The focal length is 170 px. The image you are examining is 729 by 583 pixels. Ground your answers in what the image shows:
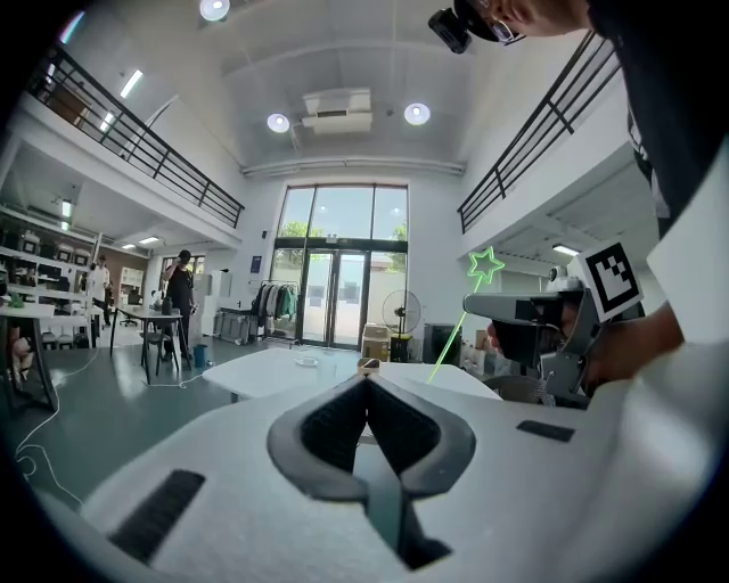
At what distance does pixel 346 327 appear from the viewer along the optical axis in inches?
169.85

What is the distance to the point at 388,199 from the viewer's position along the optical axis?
14.895ft

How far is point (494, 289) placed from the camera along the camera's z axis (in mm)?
3848

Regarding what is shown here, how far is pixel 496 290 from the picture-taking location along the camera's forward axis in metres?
3.84

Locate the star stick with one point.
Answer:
(483, 269)

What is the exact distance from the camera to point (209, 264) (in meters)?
4.34

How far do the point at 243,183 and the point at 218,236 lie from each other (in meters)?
2.05

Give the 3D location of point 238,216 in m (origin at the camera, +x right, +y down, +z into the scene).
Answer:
(-3.925, -2.225, 4.424)

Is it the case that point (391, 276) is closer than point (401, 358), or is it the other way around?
point (401, 358)

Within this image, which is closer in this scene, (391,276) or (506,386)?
(506,386)

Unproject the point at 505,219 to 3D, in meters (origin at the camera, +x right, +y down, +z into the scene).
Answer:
(2.391, -1.177, 2.330)

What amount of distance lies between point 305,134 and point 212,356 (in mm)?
5814

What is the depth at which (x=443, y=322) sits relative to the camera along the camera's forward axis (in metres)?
3.88

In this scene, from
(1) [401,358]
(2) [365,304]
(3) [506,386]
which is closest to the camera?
(3) [506,386]

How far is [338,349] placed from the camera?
4243 mm

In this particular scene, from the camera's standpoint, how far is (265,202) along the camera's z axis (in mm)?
4465

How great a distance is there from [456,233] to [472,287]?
4.733ft

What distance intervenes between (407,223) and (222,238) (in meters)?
5.03
